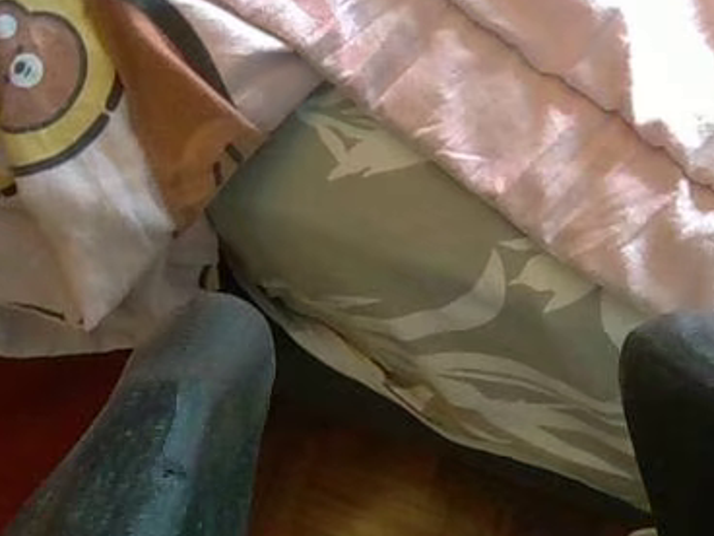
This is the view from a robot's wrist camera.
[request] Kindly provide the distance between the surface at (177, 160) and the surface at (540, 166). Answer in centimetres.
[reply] 14.4 centimetres or so.
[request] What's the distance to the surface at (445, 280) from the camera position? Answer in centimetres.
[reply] It's roughly 34.6 centimetres from the lens.
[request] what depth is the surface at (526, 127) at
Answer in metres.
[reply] Somewhere near 0.309 metres.
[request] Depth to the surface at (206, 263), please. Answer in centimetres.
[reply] I'd estimate 39.5 centimetres.
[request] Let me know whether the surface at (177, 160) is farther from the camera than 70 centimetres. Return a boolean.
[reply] False
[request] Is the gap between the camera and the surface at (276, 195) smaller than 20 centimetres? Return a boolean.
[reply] False
